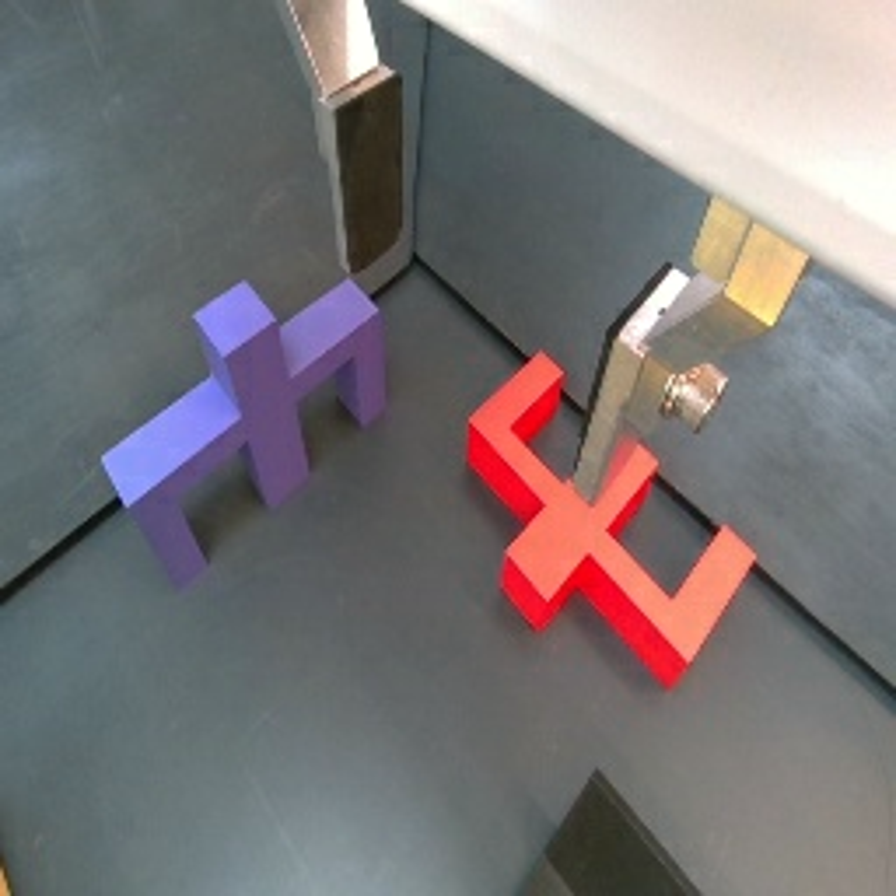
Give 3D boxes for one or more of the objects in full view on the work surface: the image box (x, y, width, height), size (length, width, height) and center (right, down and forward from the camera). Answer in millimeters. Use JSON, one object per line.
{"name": "purple plastic block", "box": [102, 280, 283, 304], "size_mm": [152, 34, 100], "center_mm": [-107, -16, 309]}
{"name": "red plastic block", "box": [469, 354, 287, 332], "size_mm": [154, 101, 31], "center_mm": [76, 36, 317]}

